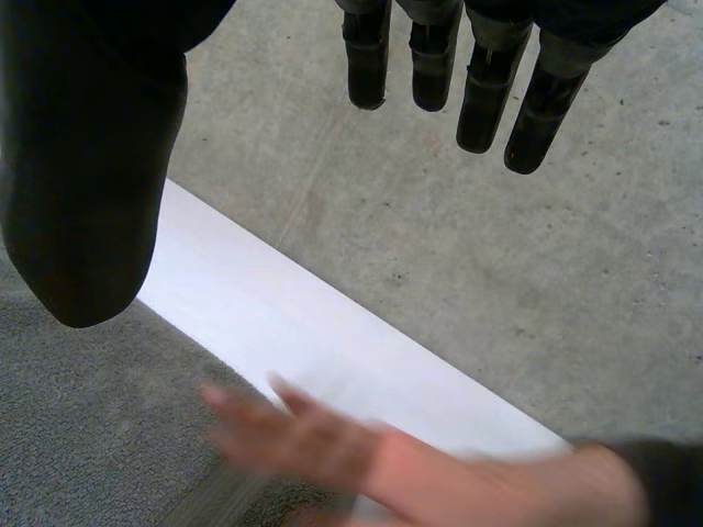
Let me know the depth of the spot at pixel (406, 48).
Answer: ~63.5 cm
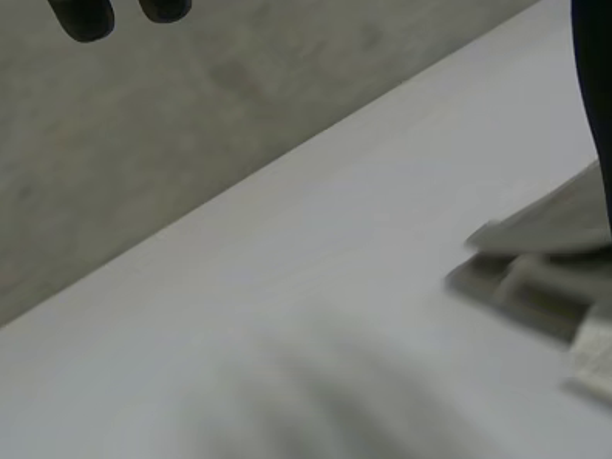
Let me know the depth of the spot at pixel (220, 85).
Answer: ~69.1 cm
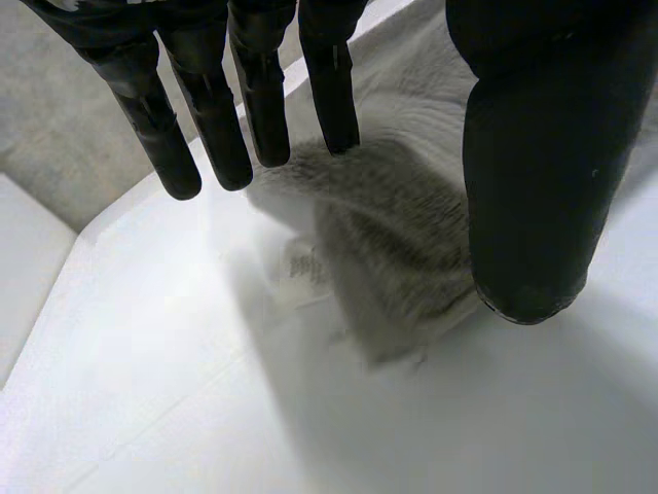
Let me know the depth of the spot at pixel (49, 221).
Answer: ~57.7 cm
